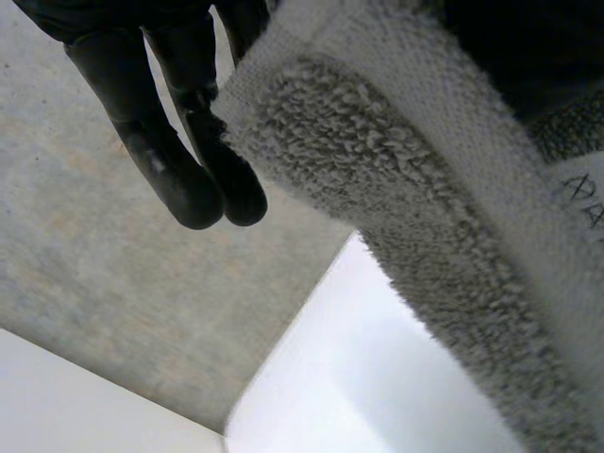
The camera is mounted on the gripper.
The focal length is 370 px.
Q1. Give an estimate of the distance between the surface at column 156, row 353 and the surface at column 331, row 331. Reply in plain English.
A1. Roughly 11.9 inches.

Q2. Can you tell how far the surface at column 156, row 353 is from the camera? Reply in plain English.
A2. I'd say 24.5 inches.

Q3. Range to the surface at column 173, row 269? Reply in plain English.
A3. The depth is 24.3 inches.

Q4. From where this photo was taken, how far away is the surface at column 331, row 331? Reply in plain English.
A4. The camera is 22.2 inches from the surface at column 331, row 331.

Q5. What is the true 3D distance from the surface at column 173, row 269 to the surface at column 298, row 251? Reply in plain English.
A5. Best guess: 8.7 inches.

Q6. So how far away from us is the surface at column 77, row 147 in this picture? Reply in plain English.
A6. I'd say 21.8 inches.

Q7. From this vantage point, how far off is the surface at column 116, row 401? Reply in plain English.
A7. It's 21.9 inches away.

